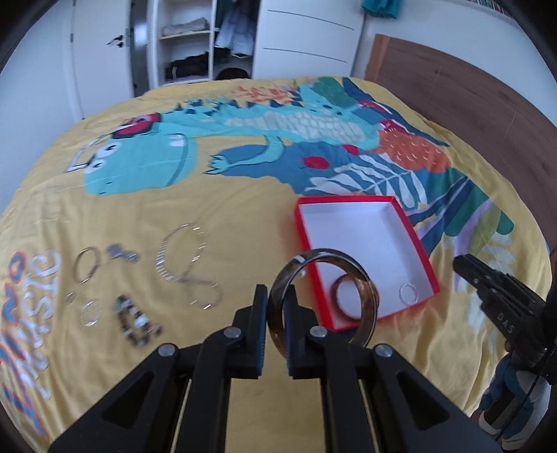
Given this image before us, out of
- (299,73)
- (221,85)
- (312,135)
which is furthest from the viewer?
(299,73)

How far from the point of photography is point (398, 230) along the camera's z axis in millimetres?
350

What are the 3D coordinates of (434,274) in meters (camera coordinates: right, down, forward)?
(0.258, 0.064, 0.273)

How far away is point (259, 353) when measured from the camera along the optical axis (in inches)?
2.69

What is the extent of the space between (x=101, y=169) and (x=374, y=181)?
67.4cm

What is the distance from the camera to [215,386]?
47mm

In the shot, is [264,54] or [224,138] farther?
[264,54]

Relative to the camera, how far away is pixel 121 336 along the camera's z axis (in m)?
0.203

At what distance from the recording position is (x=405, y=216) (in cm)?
33.9

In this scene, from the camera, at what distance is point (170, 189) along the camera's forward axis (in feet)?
1.201

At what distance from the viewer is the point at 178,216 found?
329 mm

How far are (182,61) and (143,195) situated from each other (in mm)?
1373

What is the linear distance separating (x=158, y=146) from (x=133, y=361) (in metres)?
0.488

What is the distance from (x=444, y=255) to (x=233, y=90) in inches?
38.44

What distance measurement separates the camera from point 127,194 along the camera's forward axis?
34.6cm

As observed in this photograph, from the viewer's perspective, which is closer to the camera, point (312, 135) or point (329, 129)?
point (312, 135)

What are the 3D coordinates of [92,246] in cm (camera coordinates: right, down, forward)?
(-32.5, 1.9, 27.4)
